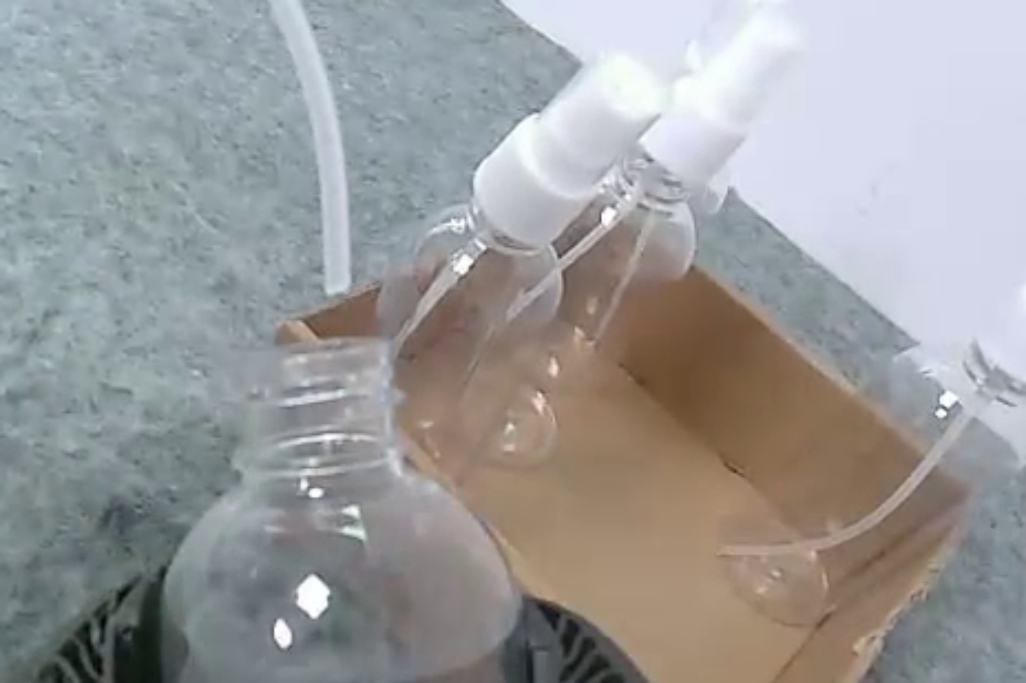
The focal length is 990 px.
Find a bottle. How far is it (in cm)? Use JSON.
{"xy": [368, 544], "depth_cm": 11.3}
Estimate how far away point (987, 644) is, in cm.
34.6
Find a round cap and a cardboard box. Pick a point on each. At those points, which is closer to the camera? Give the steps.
Round cap: pixel (549, 164), depth ≈ 20.6 cm
Cardboard box: pixel (682, 438), depth ≈ 36.1 cm
Compare the depths: 20.6 < 36.1
Answer: round cap
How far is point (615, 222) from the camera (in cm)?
26.6
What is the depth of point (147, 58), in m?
0.40
